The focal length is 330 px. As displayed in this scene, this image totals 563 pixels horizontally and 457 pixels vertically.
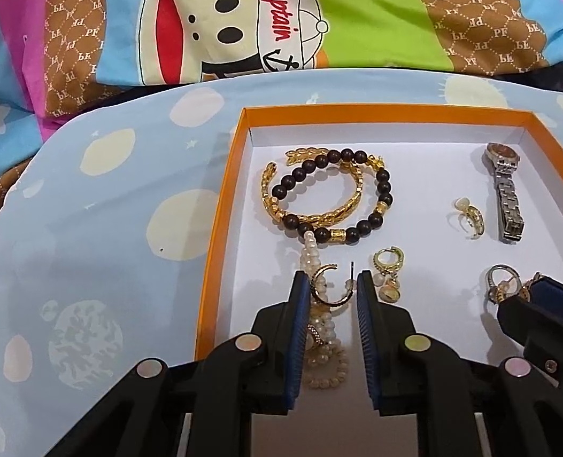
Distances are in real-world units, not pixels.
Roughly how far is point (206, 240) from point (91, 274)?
0.243 ft

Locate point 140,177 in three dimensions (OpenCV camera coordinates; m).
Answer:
(-0.098, -0.032, 0.210)

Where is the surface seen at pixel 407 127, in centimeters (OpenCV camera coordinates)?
(8.1, -6.6, 19.6)

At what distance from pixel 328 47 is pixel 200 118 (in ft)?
0.567

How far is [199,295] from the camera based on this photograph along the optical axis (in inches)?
6.10

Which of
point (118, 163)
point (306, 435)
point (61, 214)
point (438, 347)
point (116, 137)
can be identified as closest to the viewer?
point (438, 347)

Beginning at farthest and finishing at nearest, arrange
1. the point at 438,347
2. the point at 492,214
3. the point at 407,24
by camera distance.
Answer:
the point at 407,24 > the point at 492,214 > the point at 438,347

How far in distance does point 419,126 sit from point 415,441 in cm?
18.3

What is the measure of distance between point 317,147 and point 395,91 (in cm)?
9.7

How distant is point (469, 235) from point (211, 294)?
0.438 feet

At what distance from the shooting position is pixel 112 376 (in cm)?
13.2

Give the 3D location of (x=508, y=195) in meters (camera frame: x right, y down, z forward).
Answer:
(0.134, -0.017, 0.161)

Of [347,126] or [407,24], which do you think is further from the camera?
[407,24]

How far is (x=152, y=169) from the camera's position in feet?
0.699

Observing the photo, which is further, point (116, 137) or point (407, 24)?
point (407, 24)

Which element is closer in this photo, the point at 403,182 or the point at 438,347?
the point at 438,347

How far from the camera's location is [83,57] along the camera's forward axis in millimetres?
303

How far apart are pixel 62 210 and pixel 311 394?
20.1 cm

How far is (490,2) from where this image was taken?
272 mm

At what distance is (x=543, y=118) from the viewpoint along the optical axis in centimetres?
21.4

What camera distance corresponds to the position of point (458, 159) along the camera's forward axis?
0.190 m

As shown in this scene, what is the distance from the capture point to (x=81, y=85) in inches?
12.40

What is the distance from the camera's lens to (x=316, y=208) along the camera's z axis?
0.177 metres
